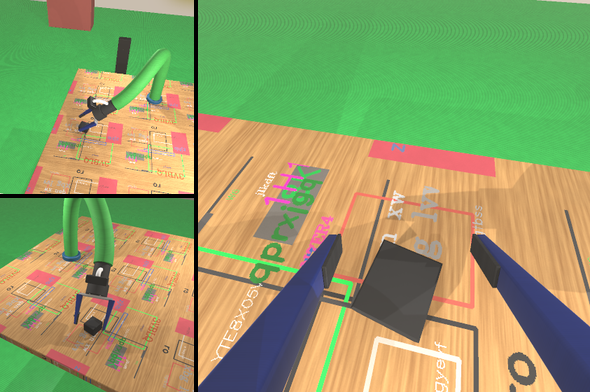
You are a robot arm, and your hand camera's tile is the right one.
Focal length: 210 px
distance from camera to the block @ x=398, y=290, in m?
Somewhere near 0.124 m.
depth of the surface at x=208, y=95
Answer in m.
It's about 1.749 m away.
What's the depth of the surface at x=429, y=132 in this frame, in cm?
Roughly 150.4 cm from the viewpoint.
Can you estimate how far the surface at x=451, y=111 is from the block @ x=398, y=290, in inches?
approx 68.3 in
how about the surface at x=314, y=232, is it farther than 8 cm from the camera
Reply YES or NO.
YES
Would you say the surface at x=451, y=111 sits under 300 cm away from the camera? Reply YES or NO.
YES
